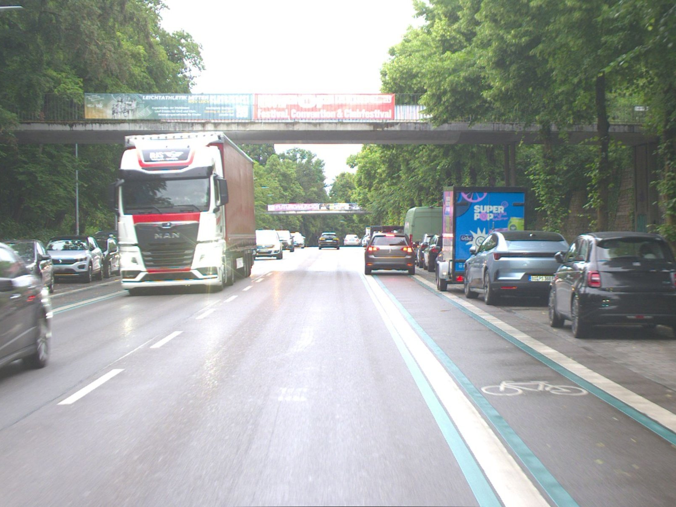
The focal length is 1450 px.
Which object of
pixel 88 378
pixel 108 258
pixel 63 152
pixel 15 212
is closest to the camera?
pixel 88 378

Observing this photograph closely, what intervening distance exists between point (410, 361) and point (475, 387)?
2.99 m

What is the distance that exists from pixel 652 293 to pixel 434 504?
1262cm

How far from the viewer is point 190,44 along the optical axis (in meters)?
71.6

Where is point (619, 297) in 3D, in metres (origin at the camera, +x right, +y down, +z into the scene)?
(3.92, 0.60, 20.16)

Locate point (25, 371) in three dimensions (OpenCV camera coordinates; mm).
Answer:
(-3430, 1285, 15907)

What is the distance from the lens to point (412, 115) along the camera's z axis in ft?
185

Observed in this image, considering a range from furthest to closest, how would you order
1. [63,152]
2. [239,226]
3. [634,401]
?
[63,152] → [239,226] → [634,401]

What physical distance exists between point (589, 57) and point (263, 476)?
22.7 metres

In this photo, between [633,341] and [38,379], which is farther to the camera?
[633,341]

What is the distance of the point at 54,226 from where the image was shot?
213 ft

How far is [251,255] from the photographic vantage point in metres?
46.0

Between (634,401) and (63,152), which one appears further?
(63,152)

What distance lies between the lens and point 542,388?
14212 mm

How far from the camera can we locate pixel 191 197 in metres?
38.1

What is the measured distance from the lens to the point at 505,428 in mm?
11222

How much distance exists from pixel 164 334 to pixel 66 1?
26.4 meters

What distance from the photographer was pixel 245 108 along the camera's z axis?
51546 mm

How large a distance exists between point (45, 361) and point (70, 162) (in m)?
44.9

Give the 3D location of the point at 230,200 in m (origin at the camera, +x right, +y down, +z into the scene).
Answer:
(-2.69, -1.30, 36.22)

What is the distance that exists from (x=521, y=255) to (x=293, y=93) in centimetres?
2358

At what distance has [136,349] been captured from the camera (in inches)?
722

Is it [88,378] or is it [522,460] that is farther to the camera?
[88,378]
